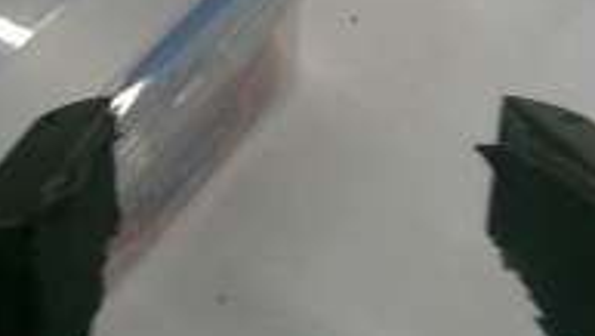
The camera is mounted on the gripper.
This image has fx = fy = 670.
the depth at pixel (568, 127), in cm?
8.8 centimeters
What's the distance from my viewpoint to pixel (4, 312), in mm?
70 millimeters
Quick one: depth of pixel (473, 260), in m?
0.177 meters
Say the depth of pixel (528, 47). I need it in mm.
207 millimeters
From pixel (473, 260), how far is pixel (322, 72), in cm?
7.0 centimeters
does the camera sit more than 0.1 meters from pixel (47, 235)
no
